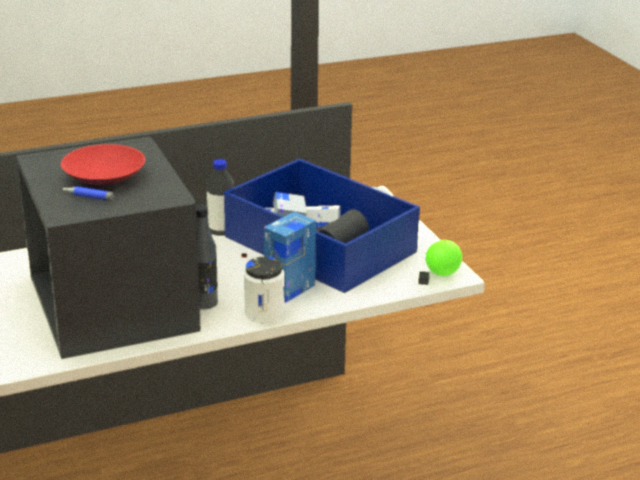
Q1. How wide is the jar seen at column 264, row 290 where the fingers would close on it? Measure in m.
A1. About 0.08m across.

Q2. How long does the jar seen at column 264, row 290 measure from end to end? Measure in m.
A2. around 0.14m

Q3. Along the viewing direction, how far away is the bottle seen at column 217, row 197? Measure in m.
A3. About 2.84m from the camera.

